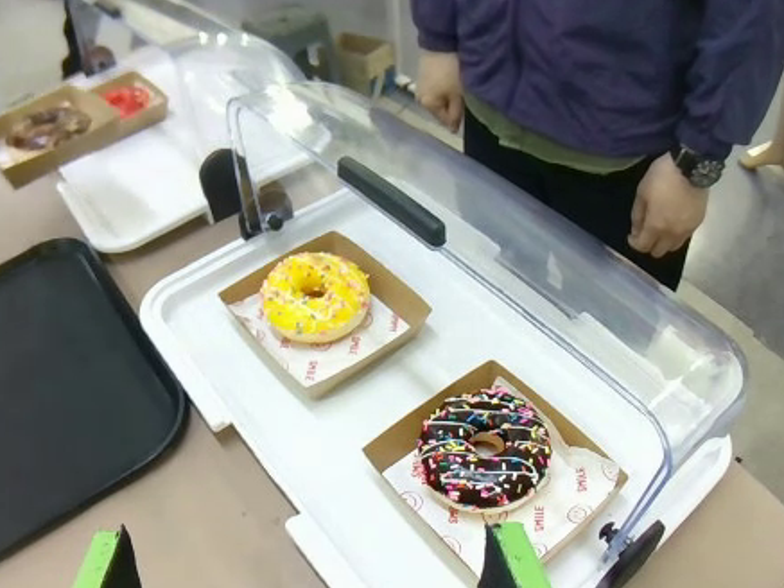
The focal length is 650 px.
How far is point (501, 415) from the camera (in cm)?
46.3
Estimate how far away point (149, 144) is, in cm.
83.6
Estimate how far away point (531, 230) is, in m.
0.517
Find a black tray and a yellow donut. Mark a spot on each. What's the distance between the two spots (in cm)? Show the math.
Black tray: pixel (36, 395), depth ≈ 58.9 cm
Yellow donut: pixel (316, 294), depth ≈ 58.5 cm
Offset in the image plane ≈ 28.9 cm
Depth offset = 58.9 - 58.5 = 0.4 cm
Straight-line distance = √(offset in the image plane² + depth offset²) = √(28.9² + 0.4²) = 28.9 cm
